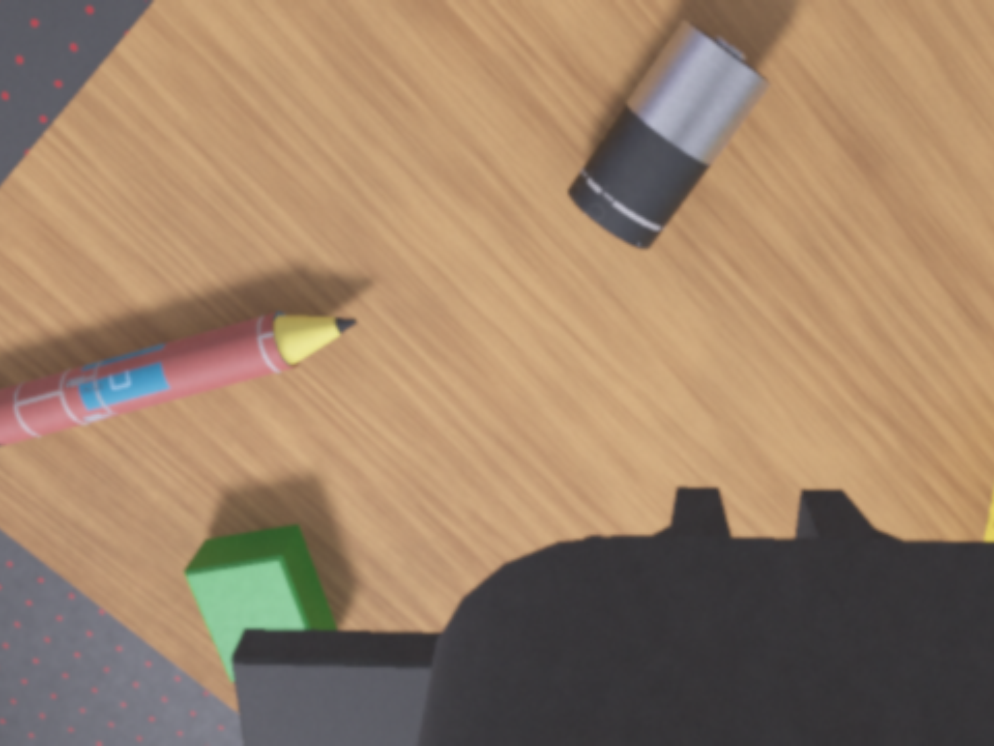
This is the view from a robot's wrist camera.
Query: Is the block located at <257, 585> less than 9.6 centimetres from where the fingers end? Write 1 for yes and 0 for no.
Result: 0
Query: To center the gripper on pixel <603, 400>, go left or right? Tell me briefly.
Result: That's left.
Query: If the hand keeps moving straight where it points, how far until the fingertips are level with the battery? [cm] Round it. Tell me briefly.
Result: 10 centimetres from the fingertips.
Query: What vertical offset, in the gripper frame, lies between the battery and the gripper's approach axis? [cm] Round it. Tell me briefly.
Result: A correction of 4 centimetres up.
Query: how much do i slide the jaws over and up or down so they're lined up on pixel <351, 556>
[cm] Round it. Tell me briefly.
Result: Move the gripper 10 centimetres left and 10 centimetres down.
Query: Relative to the gripper, is the marker on the left? Write 1 for yes and 0 for no.
Result: 1
